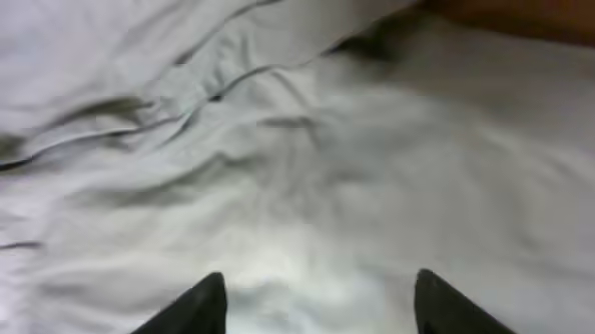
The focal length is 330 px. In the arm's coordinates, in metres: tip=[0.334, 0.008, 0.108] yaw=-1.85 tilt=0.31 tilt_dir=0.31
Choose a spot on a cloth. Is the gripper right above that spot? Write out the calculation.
Cloth: pixel (359, 173)
Where the gripper would land: (350, 202)
Gap right in the image ≈ 0.006 m
Gap up in the image ≈ 0.019 m
Image right, in the arm's axes = (cos(yaw), sin(yaw)) = (cos(-1.85), sin(-1.85)) = (-0.276, -0.961)
Image up, in the arm's axes = (-sin(yaw), cos(yaw)) = (0.961, -0.276)
Move = gap right · image right + gap up · image up = 0.006 · (-0.276, -0.961) + 0.019 · (0.961, -0.276) = (0.017, -0.011) m
New position = tip + move = (0.334, 0.008) + (0.017, -0.011) = (0.351, -0.003) m
Distance to move = √(0.017² + (-0.011)²) = 0.02025 m
Lined up (within 0.02 m)? 0.02025 ≥ 0.02, so no
